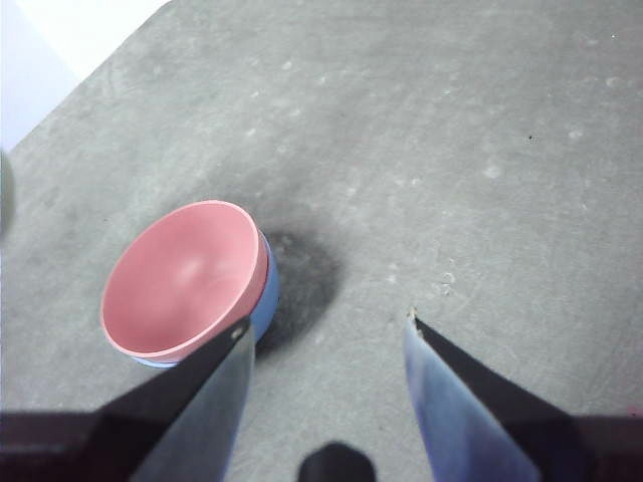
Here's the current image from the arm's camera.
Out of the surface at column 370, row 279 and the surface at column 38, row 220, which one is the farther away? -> The surface at column 38, row 220
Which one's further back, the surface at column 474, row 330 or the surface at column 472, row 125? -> The surface at column 472, row 125
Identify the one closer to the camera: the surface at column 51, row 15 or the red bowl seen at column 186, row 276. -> The red bowl seen at column 186, row 276
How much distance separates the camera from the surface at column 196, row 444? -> 87 mm
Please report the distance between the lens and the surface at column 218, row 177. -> 583 mm
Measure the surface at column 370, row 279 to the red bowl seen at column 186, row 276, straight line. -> 182 mm
